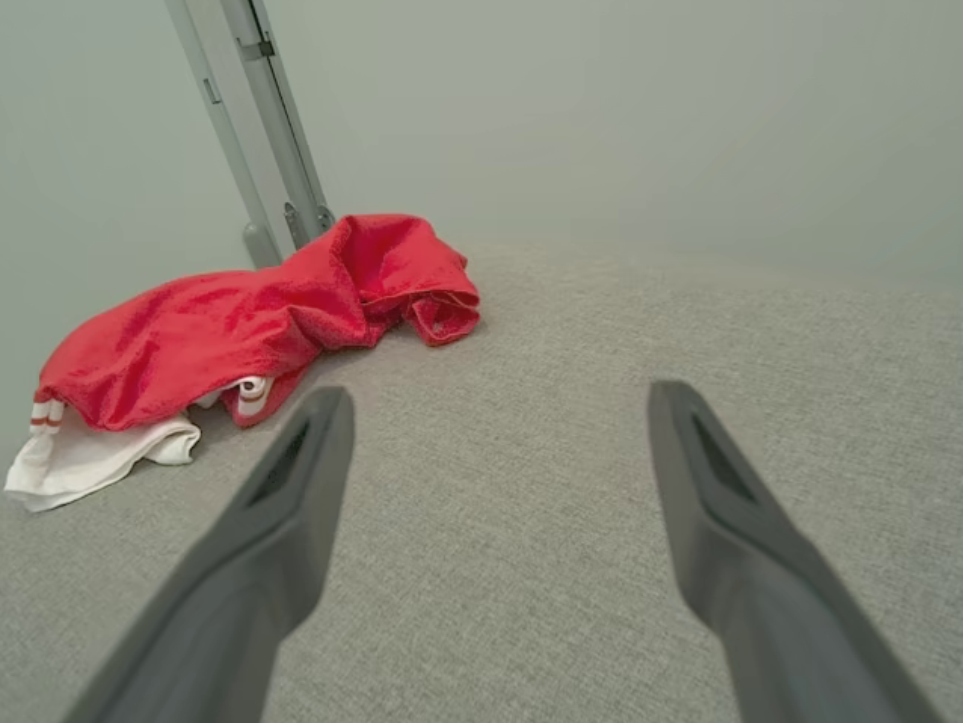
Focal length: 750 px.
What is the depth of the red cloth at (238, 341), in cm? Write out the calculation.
Real span ≈ 23.1 cm
Endpoints: (67, 405), (464, 259)
Span in pixels = √((464 - 67)² + (405 - 259)²) = 423 px
Distance = focal length × real span / span in pixels = 750 × 23.1 / 423 = 41.0 cm
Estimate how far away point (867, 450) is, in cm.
28.2
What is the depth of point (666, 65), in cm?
73.5
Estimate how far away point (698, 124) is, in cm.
74.3
